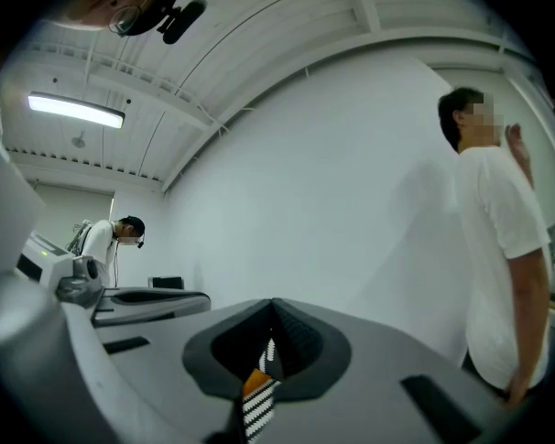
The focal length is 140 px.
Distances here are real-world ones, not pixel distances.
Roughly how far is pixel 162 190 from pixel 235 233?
7.380ft

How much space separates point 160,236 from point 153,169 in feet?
3.804

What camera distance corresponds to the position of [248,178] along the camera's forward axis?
1074mm

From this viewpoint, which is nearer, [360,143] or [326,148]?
[360,143]

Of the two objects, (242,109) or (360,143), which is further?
(242,109)

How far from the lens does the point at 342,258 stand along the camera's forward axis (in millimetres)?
649

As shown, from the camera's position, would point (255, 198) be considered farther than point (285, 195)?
Yes

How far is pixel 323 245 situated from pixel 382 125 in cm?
77.2

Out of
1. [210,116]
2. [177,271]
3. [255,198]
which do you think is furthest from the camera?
[177,271]

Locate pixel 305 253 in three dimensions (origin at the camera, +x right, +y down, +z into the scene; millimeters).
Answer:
(158, 175, 757)

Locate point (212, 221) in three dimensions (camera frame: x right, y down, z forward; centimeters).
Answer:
(-64.0, -1.2, 127.2)

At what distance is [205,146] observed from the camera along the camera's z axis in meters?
1.613

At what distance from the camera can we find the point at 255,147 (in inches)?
42.61

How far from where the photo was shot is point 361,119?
2.163 ft

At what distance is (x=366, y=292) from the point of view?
559 mm

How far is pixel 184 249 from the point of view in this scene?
5.097 feet

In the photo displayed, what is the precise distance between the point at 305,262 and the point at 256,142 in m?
1.025

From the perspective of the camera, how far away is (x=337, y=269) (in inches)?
25.75

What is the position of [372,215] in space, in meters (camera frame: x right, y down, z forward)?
(0.462, -0.034, 0.602)

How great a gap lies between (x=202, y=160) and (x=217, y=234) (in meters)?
1.092

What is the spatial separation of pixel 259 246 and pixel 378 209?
74.0cm

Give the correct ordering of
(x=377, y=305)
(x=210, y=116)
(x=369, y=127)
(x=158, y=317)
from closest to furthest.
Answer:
(x=158, y=317) → (x=377, y=305) → (x=369, y=127) → (x=210, y=116)

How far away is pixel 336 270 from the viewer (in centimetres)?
65.6
